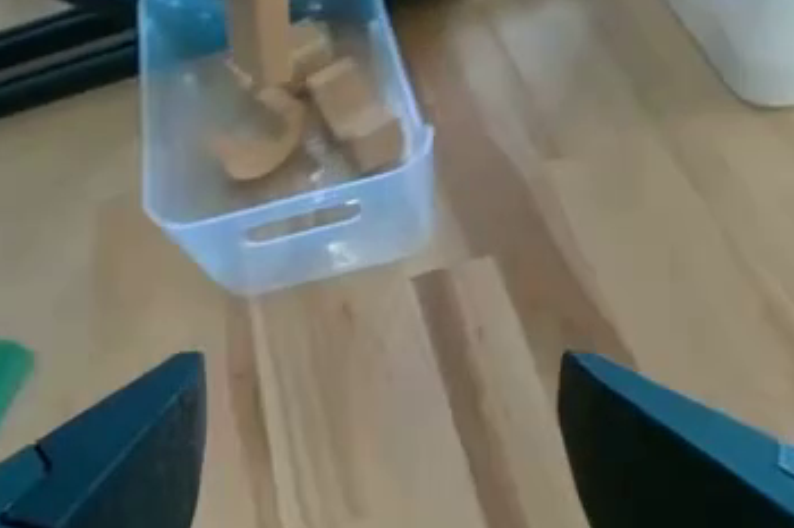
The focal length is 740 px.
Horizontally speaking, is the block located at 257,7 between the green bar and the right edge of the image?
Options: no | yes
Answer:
yes
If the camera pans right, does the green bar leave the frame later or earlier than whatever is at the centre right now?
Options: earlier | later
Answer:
earlier
